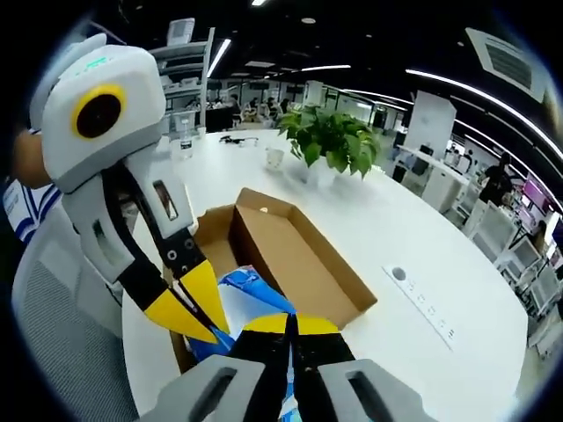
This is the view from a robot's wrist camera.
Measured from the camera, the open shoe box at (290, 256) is 323 mm away.
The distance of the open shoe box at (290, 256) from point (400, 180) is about 3806 mm.
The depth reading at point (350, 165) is 598 mm.
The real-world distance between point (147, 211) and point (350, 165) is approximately 625 mm.
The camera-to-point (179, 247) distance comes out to 89 mm.
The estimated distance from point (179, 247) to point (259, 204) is 322 mm.
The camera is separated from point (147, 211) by 81 mm.
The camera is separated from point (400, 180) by 3234 mm.
